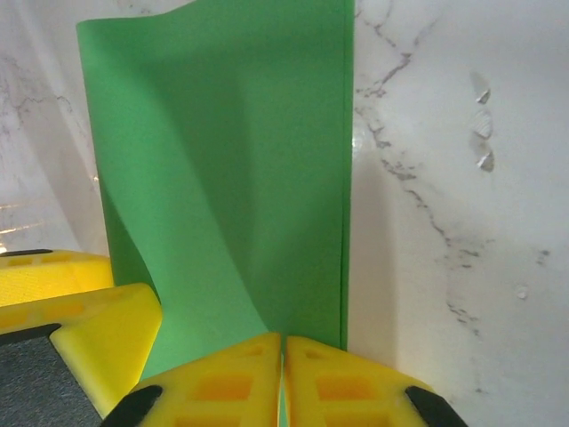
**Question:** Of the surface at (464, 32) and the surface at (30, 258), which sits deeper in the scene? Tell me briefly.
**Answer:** The surface at (30, 258).

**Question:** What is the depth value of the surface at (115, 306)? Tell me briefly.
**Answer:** Maybe 10.5cm.

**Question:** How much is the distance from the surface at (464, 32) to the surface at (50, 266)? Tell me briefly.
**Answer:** About 15.1cm, straight-line.

